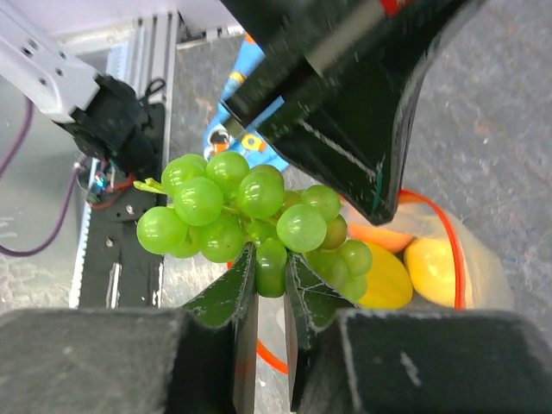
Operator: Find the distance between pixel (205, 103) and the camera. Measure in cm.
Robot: approx. 52.8 cm
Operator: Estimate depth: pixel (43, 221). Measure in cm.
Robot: approx. 49.6 cm
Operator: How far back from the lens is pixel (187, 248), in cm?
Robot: approx. 14.6 cm
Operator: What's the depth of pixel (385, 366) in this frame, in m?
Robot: approx. 0.031 m
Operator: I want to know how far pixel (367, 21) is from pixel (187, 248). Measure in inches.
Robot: approx. 4.3 in
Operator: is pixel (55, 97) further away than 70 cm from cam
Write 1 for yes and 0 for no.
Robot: 0
